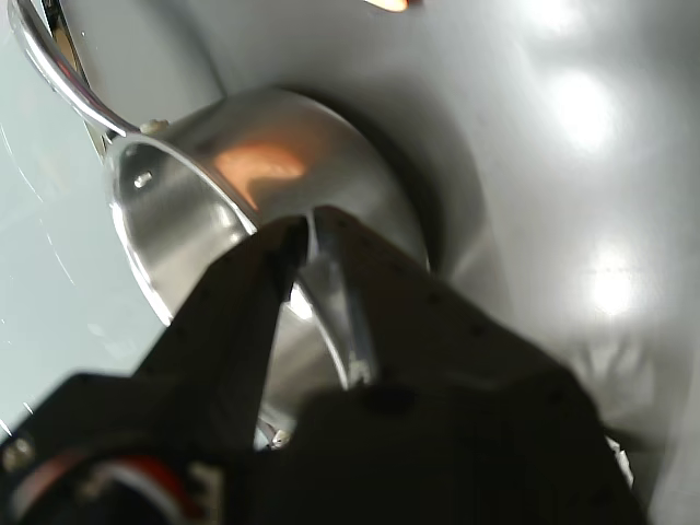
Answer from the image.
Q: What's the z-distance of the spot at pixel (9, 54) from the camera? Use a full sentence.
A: The spot at pixel (9, 54) lies at roughly 41.3 centimetres from the camera.
